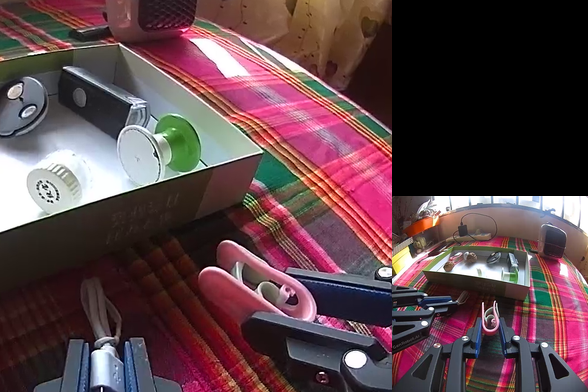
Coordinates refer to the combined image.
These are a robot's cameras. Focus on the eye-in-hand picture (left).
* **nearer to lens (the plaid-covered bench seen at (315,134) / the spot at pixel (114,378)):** The spot at pixel (114,378)
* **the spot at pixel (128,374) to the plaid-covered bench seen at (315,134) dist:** 11 in
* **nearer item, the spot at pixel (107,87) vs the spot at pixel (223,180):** The spot at pixel (223,180)
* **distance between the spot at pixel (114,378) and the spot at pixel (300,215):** 6 in
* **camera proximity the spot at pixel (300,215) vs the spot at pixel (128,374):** The spot at pixel (128,374)
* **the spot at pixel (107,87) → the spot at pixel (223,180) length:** 4 in
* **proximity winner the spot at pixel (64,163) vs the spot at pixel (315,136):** The spot at pixel (64,163)
